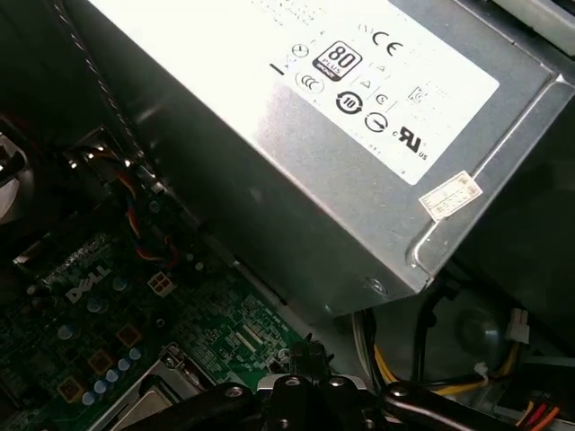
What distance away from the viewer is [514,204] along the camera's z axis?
0.544 feet

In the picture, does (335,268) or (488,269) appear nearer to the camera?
(335,268)

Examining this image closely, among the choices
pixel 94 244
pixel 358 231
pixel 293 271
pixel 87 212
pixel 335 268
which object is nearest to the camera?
pixel 358 231

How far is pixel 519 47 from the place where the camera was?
0.327ft

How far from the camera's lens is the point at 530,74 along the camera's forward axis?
3.79 inches

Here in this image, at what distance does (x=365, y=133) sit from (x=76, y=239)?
7.63 inches

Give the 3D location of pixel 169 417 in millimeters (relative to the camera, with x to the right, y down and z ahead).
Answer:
(-30, 51, 91)

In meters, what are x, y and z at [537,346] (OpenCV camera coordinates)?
(0.155, 0.078, 0.218)

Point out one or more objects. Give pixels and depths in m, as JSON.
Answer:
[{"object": "grey power-supply box", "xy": [341, 153], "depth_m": 0.083}]

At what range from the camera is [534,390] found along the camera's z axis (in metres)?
0.187

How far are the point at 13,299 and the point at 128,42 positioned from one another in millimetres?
175

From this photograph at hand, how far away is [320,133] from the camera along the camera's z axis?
0.084m

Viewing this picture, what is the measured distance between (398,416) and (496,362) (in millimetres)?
159

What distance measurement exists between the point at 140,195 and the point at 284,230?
0.466 ft

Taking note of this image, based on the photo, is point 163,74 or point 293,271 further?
point 293,271

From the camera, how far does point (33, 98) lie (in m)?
0.151

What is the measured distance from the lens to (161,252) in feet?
0.684

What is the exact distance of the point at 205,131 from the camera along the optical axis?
0.324 feet
